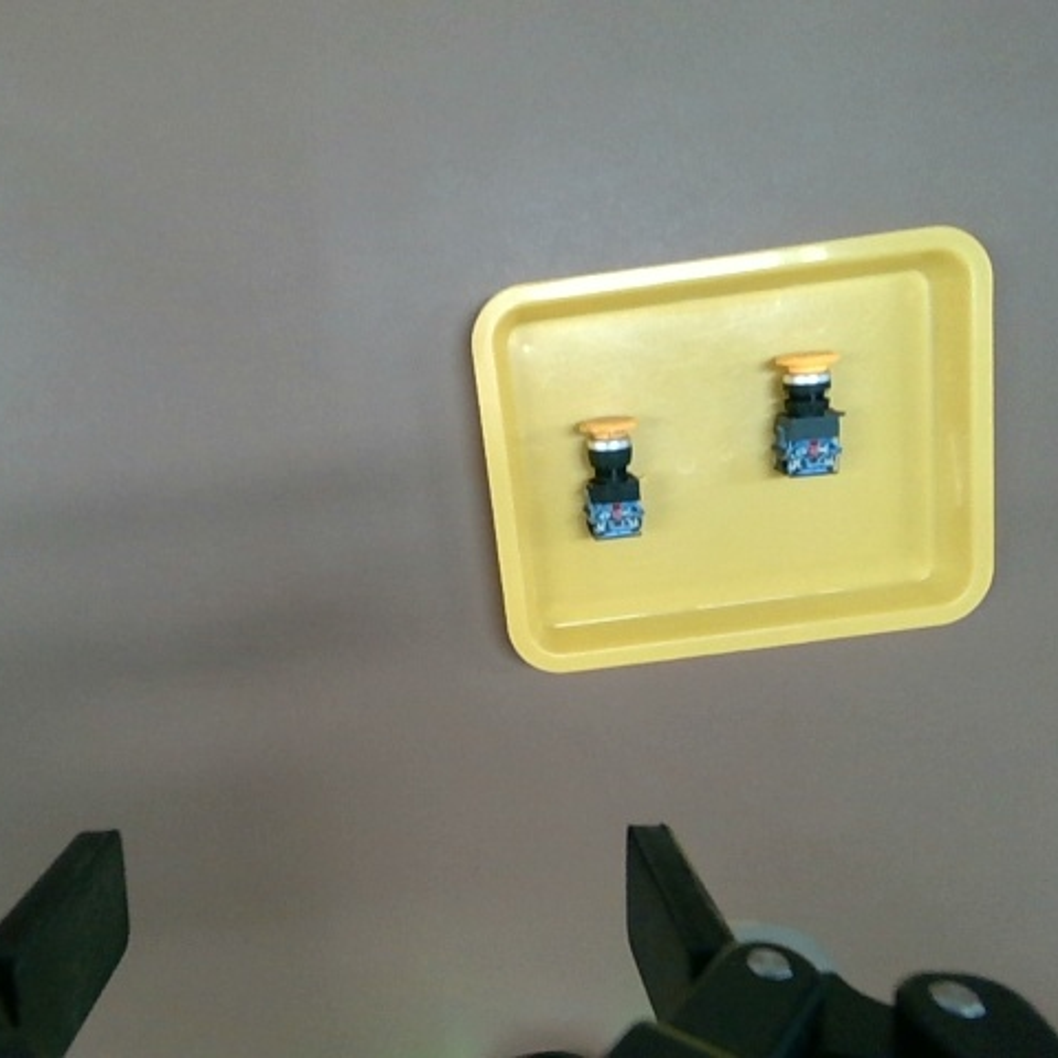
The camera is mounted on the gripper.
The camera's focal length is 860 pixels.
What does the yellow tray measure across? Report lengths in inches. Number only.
13.1
